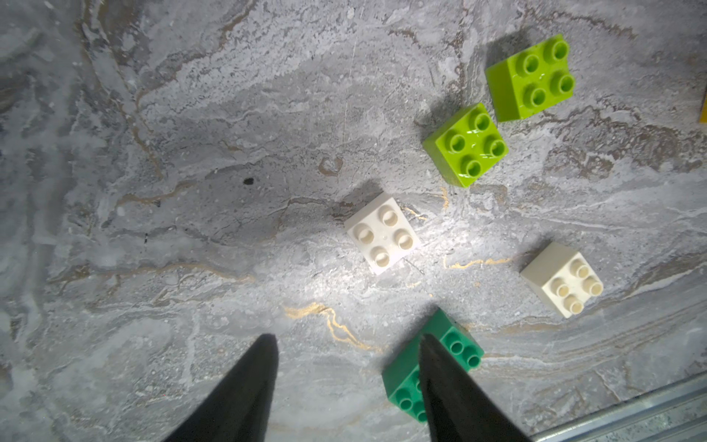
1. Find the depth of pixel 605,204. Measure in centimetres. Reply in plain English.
I'd estimate 17.2 centimeters.
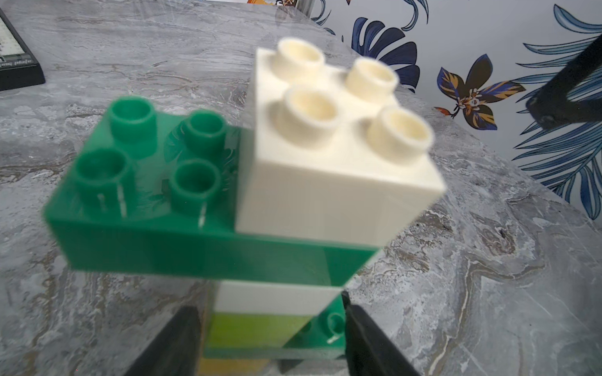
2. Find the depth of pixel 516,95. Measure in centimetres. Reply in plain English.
I'd estimate 46.5 centimeters.
